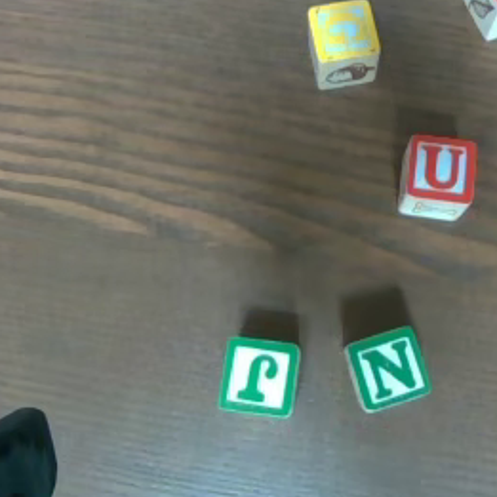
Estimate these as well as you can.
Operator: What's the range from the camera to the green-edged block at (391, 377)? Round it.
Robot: The green-edged block at (391, 377) sits 0.26 meters from the camera.
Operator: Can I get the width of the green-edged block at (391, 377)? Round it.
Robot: The green-edged block at (391, 377) measures 0.03 meters across.
